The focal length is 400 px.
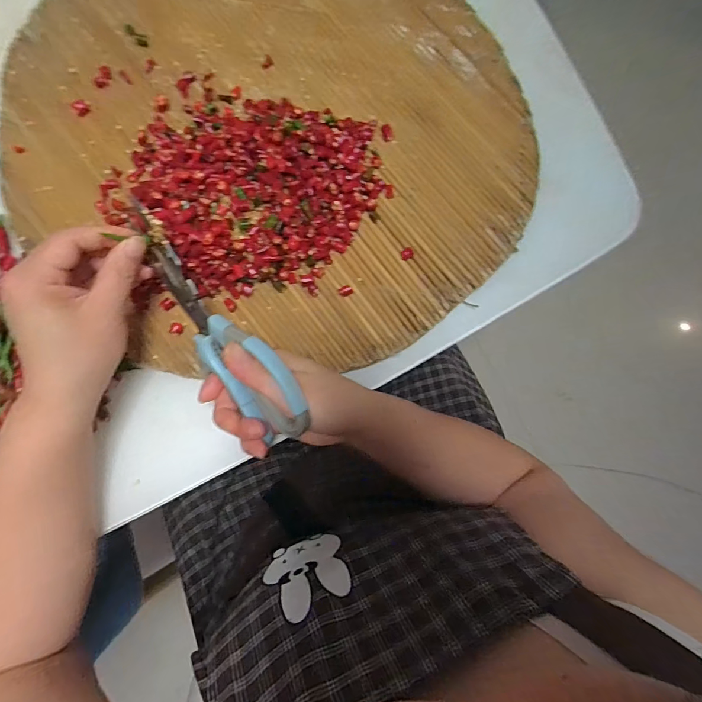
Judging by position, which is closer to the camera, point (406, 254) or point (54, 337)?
point (54, 337)

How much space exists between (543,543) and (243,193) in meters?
0.404

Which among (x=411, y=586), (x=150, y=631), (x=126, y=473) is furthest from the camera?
(x=150, y=631)

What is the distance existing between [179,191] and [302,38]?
0.194 metres

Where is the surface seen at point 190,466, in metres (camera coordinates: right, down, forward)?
(-0.137, 0.099, 0.345)

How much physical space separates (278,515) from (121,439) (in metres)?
0.184

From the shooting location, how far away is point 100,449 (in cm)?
33.4

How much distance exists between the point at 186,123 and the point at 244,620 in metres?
0.413

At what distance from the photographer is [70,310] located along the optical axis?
25.7 cm

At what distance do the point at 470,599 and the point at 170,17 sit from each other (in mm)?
549

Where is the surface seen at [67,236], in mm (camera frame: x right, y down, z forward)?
(-180, -73, 256)

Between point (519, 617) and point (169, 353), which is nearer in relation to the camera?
point (519, 617)

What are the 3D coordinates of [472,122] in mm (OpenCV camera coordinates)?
(116, -219, 385)

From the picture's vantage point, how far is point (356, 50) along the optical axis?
0.386m

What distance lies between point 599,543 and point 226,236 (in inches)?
15.43

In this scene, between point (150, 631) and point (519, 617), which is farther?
point (150, 631)

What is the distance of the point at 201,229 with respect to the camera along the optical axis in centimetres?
34.3

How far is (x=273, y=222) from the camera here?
343 mm

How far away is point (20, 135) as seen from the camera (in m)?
0.358

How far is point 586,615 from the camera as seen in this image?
0.229m

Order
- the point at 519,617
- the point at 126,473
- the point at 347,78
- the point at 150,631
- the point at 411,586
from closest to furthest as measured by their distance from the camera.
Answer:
the point at 519,617
the point at 411,586
the point at 126,473
the point at 347,78
the point at 150,631

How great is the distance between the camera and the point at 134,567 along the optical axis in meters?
0.649

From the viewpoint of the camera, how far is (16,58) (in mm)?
369
